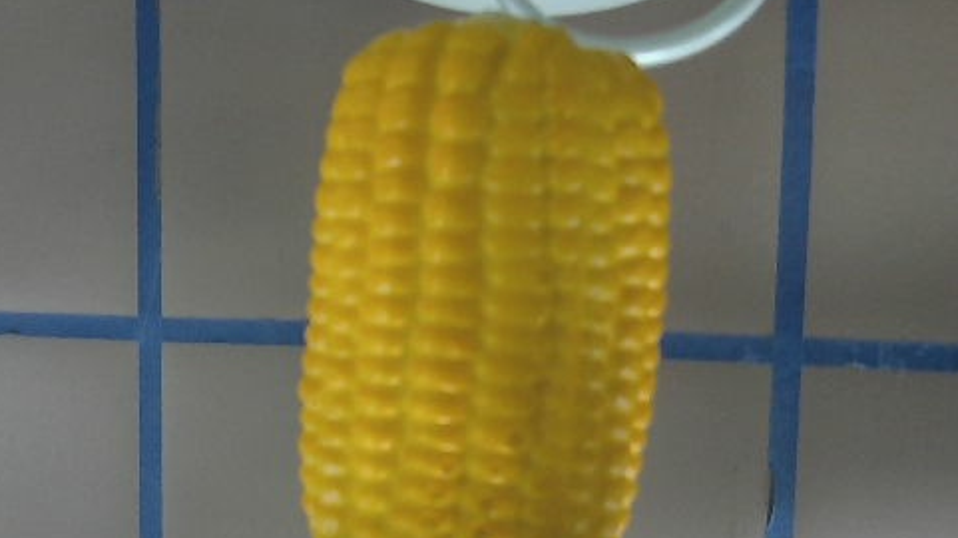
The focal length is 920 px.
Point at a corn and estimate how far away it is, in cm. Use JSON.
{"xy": [486, 289], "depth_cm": 11.8}
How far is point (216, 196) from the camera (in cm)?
35.5
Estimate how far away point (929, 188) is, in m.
0.31
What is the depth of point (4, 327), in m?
0.37
